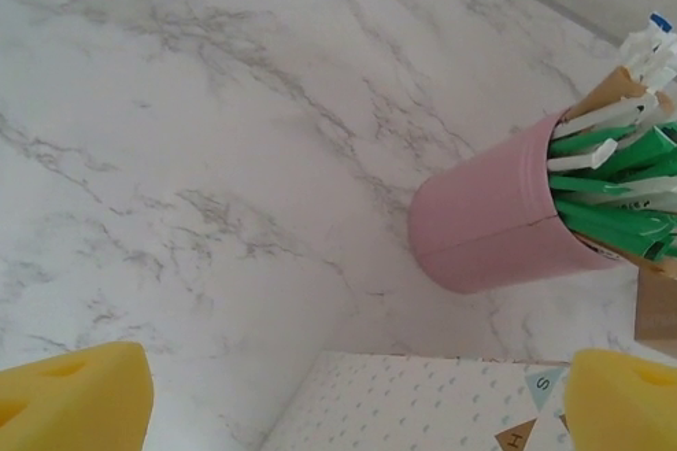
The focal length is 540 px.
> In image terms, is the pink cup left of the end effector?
no
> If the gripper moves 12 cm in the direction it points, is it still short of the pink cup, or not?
yes
